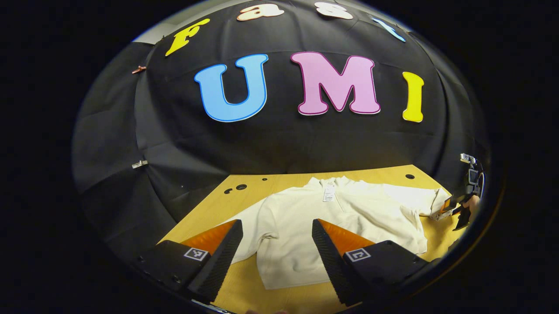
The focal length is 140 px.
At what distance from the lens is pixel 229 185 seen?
64.0 cm

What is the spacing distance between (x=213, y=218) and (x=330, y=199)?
0.40 meters

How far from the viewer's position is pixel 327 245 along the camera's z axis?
0.09m

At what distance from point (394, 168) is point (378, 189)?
0.28 m

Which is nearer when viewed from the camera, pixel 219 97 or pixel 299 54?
pixel 299 54

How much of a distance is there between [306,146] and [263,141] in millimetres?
180

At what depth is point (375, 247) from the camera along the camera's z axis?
61 mm

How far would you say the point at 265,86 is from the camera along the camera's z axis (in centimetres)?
47.2

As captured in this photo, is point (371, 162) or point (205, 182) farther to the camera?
point (205, 182)

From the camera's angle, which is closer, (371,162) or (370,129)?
(370,129)

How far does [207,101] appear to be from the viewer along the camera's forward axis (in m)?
0.53

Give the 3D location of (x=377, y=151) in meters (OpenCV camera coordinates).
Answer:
(0.454, -0.040, 0.521)

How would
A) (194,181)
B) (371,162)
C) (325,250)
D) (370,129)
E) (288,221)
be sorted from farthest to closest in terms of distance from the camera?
(194,181)
(371,162)
(370,129)
(288,221)
(325,250)

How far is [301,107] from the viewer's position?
478 millimetres

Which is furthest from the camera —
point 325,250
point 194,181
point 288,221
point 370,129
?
point 194,181

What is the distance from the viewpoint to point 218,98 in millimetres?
514

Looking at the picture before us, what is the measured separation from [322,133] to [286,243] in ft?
1.48

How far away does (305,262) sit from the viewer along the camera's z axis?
0.22m

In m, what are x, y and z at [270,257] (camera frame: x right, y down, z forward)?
(-0.019, 0.256, 0.249)

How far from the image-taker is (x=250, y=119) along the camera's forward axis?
543 mm

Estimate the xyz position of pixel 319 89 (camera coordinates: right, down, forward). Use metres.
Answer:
(0.150, -0.296, 0.441)

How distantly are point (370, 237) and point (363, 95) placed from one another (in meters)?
0.55
